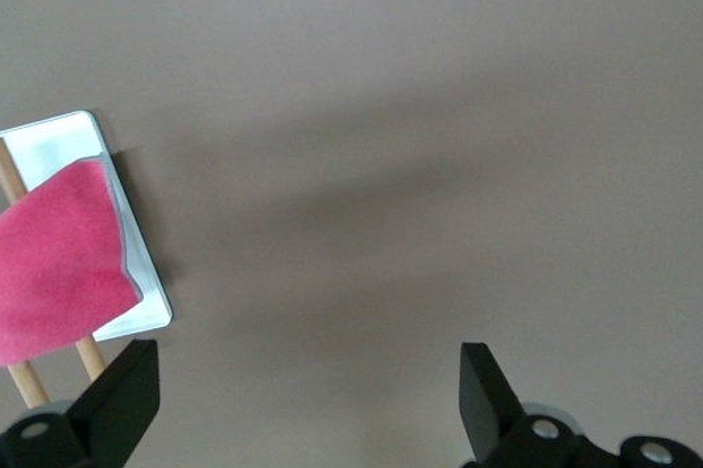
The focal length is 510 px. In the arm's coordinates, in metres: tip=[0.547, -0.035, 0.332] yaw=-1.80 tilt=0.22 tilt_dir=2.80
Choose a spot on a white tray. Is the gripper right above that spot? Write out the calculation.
White tray: pixel (50, 139)
Spot straight below the gripper: (341, 116)
Gap right in the image ≈ -0.284 m
Gap up in the image ≈ -0.016 m
Image right, in the arm's axes = (cos(yaw), sin(yaw)) = (cos(-1.80), sin(-1.80)) = (-0.227, -0.974)
Image up, in the arm's axes = (-sin(yaw), cos(yaw)) = (0.974, -0.227)
Move = gap right × image right + gap up × image up = -0.284 × (-0.227, -0.974) + (-0.016) × (0.974, -0.227) = (0.049, 0.280) m
New position = tip + move = (0.547, -0.035) + (0.049, 0.280) = (0.596, 0.245) m
Distance to move = √(0.049² + 0.280²) = 0.284 m
Lined up (within 0.02 m)? 0.284 ≥ 0.02, so no
